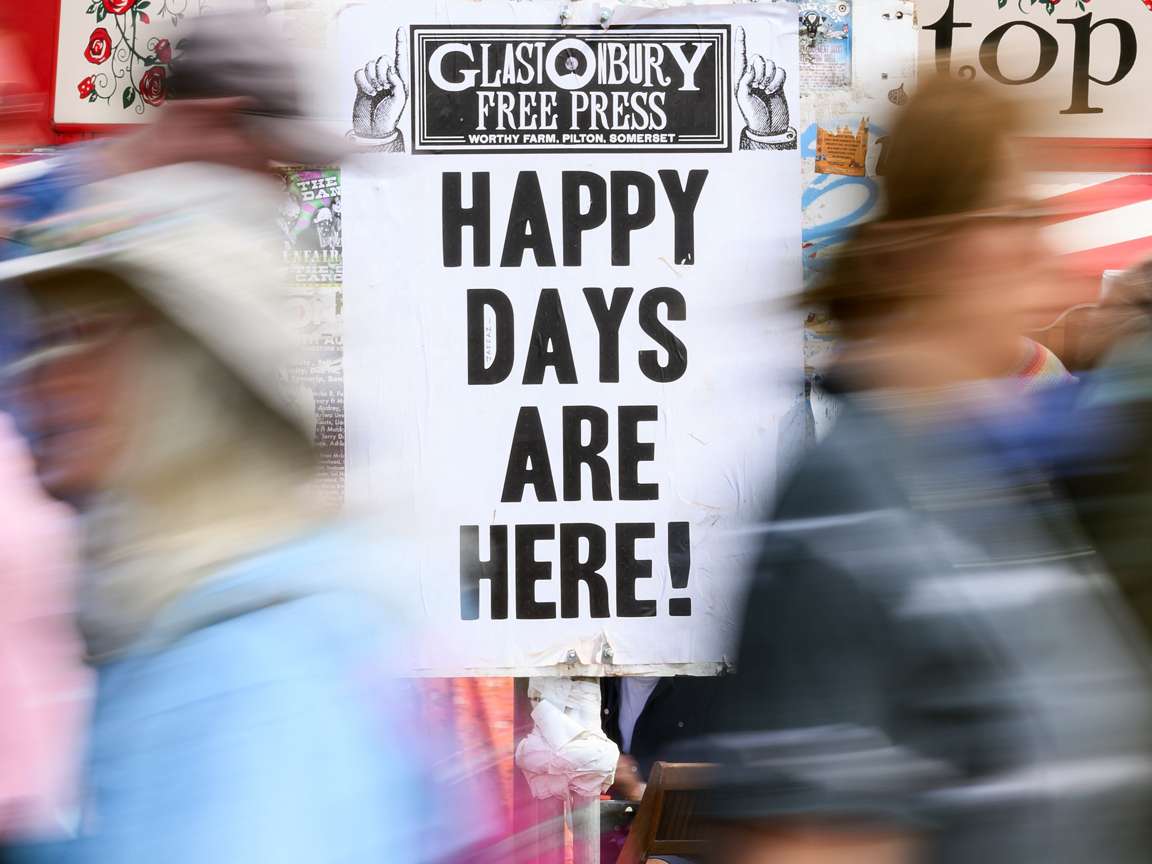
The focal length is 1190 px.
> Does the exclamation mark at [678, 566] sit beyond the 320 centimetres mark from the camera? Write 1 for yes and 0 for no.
0
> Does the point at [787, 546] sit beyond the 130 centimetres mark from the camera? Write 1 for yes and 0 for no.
0
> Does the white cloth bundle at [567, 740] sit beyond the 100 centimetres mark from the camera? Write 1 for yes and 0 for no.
1
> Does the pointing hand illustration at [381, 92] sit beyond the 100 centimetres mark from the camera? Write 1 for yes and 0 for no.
1
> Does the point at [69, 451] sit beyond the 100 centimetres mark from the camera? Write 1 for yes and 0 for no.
0
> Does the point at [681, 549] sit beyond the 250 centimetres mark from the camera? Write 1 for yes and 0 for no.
0
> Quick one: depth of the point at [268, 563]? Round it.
The point at [268, 563] sits about 82 centimetres away.
